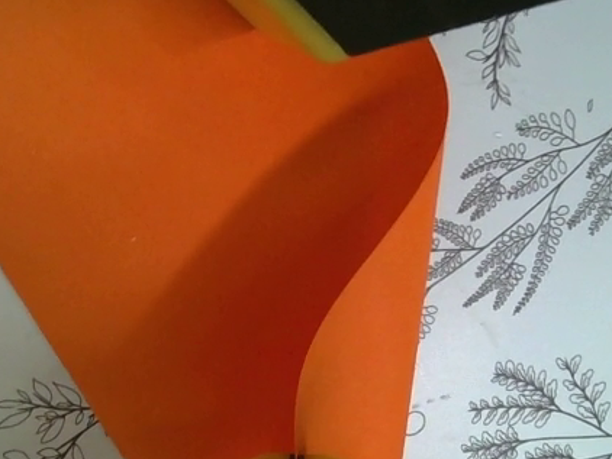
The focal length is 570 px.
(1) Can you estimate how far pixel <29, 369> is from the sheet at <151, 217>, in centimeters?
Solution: 3.8
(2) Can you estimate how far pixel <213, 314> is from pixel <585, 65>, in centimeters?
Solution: 10.7
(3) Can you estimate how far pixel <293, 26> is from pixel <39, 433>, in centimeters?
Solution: 8.8
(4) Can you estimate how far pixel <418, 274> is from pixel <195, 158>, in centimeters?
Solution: 5.5
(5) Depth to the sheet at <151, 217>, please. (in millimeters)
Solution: 110
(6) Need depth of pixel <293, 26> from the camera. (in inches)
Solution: 3.3
